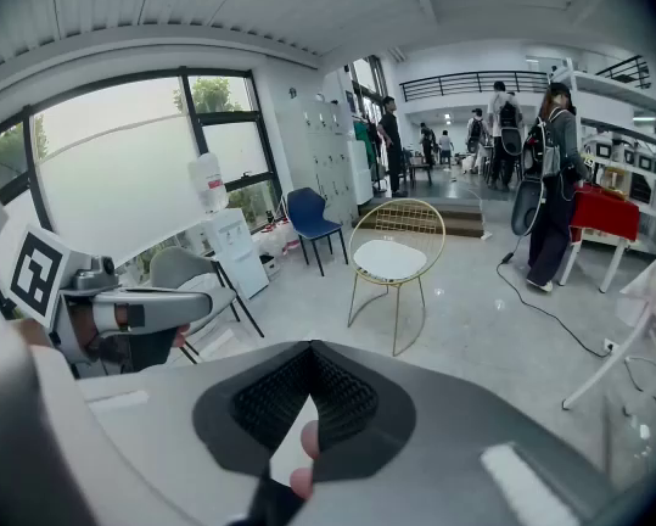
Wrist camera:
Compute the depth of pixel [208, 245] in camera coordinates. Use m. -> Estimated at 1.882 m.
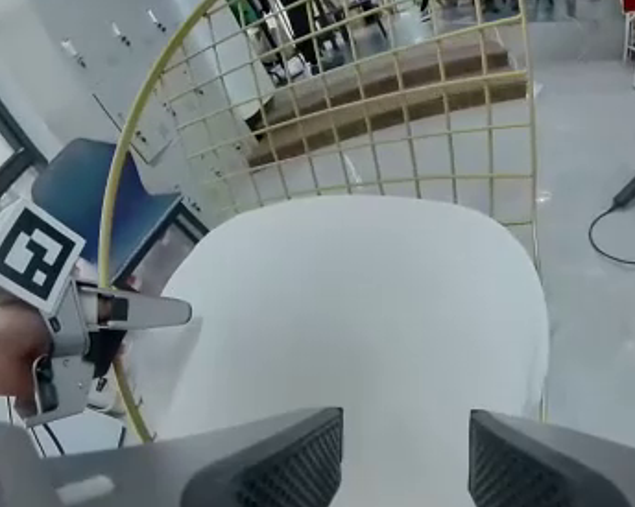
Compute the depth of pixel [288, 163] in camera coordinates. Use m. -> Estimated at 1.766 m.
